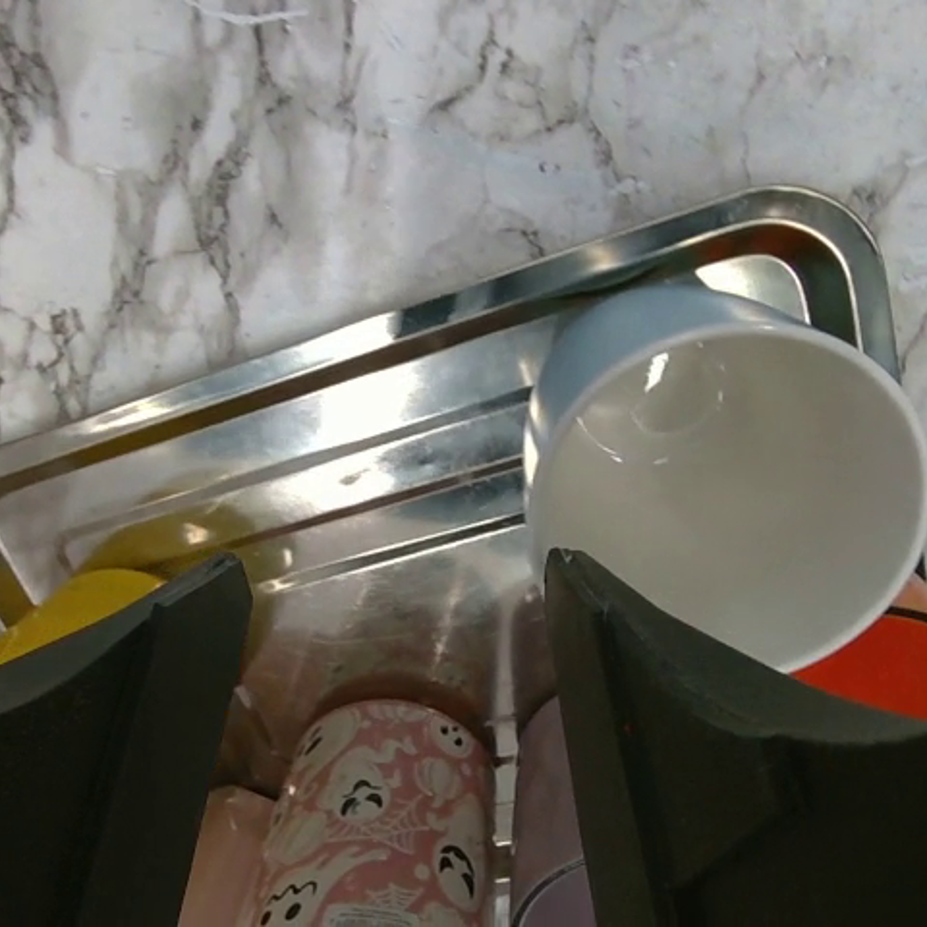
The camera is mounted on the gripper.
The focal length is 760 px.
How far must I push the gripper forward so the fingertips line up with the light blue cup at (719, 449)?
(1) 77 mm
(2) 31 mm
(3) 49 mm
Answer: (1) 77 mm
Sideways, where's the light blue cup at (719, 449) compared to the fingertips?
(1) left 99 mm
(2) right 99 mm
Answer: (2) right 99 mm
